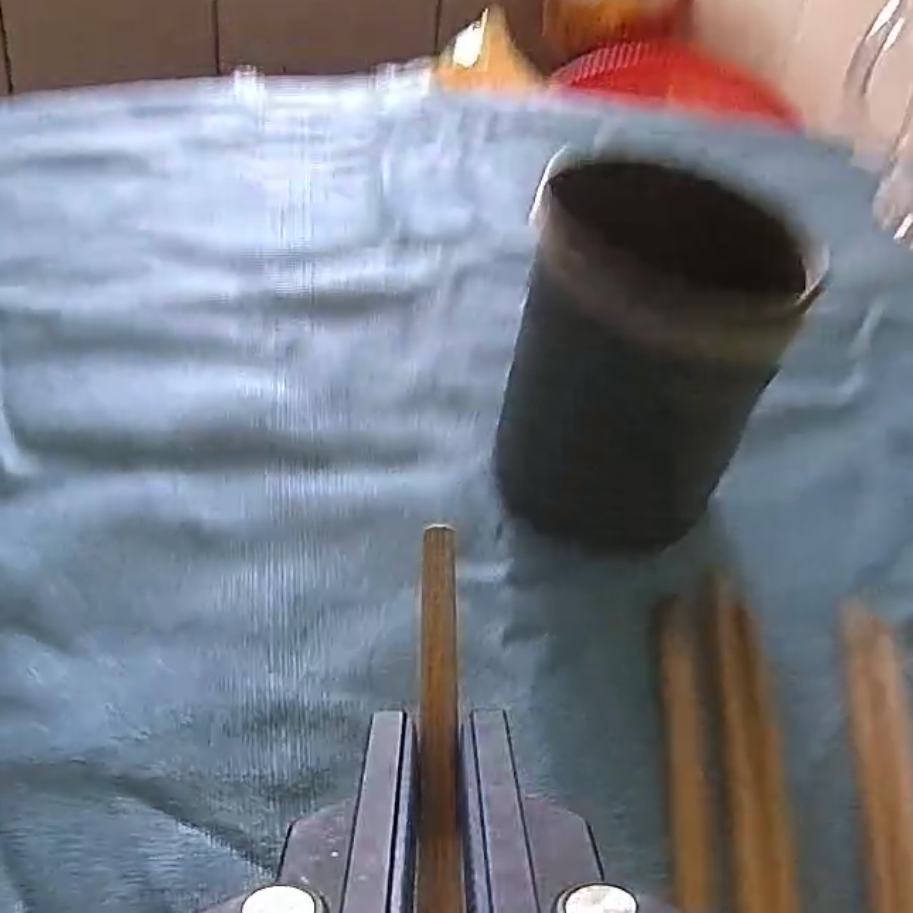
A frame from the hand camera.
(1) How wide must the gripper open to fit around the dark holder cup at [646, 361] (m)?
Solution: 0.072 metres
(2) I'd like the distance from the camera to the bench at [106, 445]. (Unit: m)
Solution: 0.281 metres
